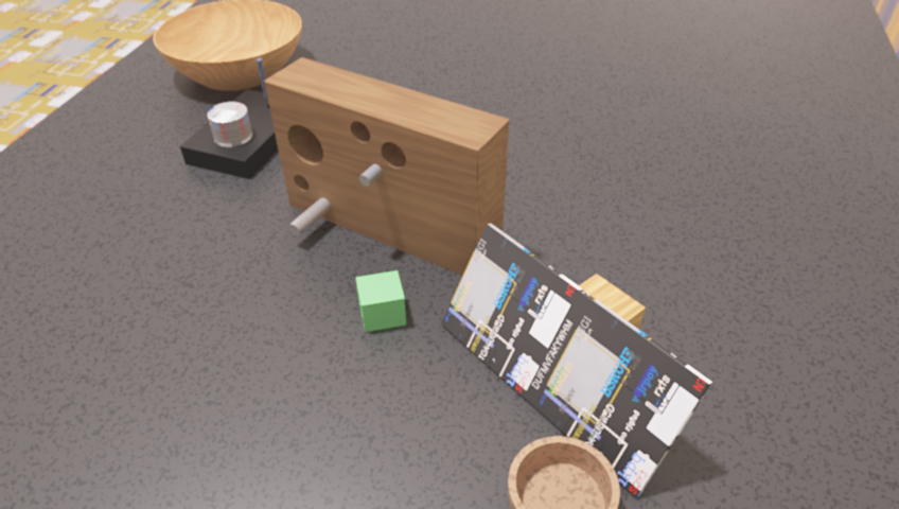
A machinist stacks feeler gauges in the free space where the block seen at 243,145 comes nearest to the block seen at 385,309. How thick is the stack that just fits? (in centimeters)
20 cm

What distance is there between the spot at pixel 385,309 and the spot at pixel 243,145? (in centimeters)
25 cm

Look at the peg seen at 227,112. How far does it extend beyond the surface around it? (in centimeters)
3 cm

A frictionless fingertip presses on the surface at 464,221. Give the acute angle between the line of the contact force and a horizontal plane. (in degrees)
0°

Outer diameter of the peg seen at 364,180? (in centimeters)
1 cm

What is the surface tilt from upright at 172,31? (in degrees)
23°

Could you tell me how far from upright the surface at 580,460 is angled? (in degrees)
6°

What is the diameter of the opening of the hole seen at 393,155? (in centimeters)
2 cm

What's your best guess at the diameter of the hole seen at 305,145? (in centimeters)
4 cm

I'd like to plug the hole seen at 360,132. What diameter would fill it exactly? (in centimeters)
2 cm

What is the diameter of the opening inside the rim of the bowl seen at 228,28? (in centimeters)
15 cm

